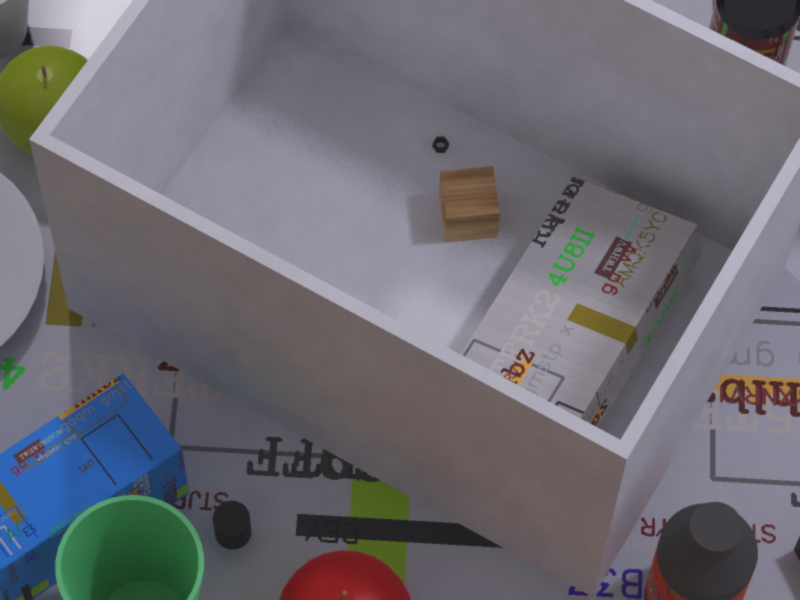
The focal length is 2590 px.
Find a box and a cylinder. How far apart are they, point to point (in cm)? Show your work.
Box: at (586, 299), depth ≈ 160.6 cm
Cylinder: at (232, 525), depth ≈ 156.4 cm
Offset in the image plane ≈ 25.6 cm
Depth offset = 160.6 - 156.4 = 4.2 cm
Total distance = √(offset in the image plane² + depth offset²) = √(25.6² + 4.2²) = 25.9 cm
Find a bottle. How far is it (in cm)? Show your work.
Pixel: (703, 555)
Edges: (656, 551), (757, 551)
Size in the image = 757 - 656 = 101 px
Real size ≈ 5.8 cm
Depth = focal length · real size / size in the image = 2590 · 5.8 / 101 = 148.7 cm
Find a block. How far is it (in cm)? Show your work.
Pixel: (469, 204)
Edges: (465, 168), (472, 239)
Size in the image = √((472 - 465)² + (239 - 168)²) = 71 px
Real size ≈ 4.6 cm
Depth = focal length · real size / size in the image = 2590 · 4.6 / 71 = 167.8 cm
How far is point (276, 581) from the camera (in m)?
1.57
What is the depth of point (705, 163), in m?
1.60
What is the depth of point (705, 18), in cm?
175.4
